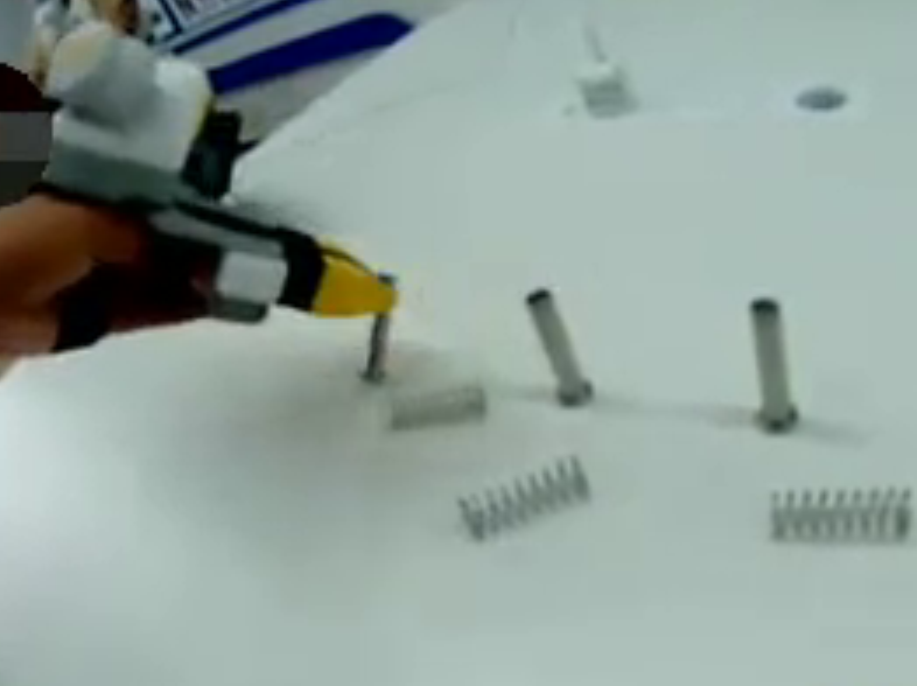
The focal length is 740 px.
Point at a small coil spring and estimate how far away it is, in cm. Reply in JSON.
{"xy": [547, 488], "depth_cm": 29.0}
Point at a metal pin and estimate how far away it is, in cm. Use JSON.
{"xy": [540, 302], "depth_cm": 29.6}
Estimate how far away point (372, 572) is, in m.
0.30
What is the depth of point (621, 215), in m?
0.43
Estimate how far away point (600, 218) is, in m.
0.44
